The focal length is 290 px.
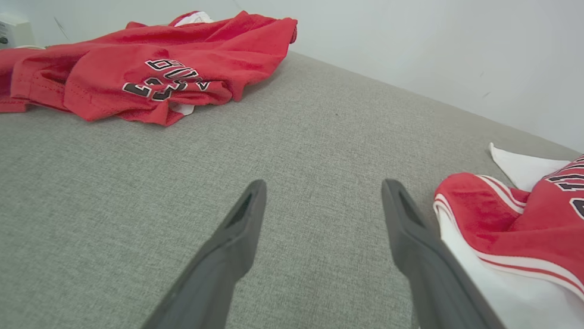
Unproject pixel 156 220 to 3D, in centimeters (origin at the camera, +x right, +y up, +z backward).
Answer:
(-8.0, -3.3, -17.6)

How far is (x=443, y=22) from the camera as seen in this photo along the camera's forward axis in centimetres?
51.9

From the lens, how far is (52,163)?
193 millimetres

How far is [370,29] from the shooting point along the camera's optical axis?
0.56m

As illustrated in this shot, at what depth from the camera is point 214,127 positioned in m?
0.24

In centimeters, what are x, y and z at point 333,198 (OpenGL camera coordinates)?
(3.0, -2.5, -20.6)

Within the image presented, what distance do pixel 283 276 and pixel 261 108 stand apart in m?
0.16

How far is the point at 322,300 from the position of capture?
0.16 metres

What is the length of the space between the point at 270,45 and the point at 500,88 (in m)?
0.50

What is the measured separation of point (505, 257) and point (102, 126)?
296 mm

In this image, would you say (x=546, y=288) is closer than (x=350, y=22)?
Yes

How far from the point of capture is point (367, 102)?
336 mm

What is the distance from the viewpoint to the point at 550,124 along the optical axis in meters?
0.55

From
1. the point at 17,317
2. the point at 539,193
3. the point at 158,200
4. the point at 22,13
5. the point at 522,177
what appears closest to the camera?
the point at 17,317

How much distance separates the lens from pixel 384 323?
0.15 metres

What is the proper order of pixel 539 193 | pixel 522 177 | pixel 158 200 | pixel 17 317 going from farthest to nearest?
pixel 522 177
pixel 539 193
pixel 158 200
pixel 17 317

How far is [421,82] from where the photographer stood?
22.77 inches

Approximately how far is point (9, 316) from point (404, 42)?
624 mm

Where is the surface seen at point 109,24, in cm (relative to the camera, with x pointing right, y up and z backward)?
(-40.3, 31.0, -67.6)

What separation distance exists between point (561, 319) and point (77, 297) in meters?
0.26

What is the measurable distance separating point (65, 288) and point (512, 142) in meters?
0.45

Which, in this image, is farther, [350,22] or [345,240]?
[350,22]

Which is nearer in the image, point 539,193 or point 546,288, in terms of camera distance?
point 546,288
